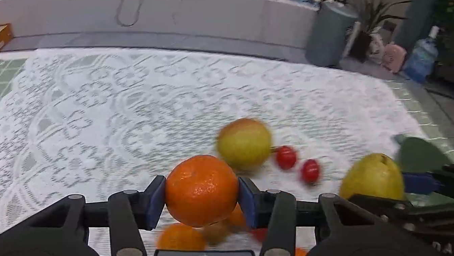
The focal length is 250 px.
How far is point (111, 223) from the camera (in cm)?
7.8
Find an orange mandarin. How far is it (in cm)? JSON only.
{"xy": [202, 190], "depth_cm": 13.1}
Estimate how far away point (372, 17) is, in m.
1.527
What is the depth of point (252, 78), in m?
0.473
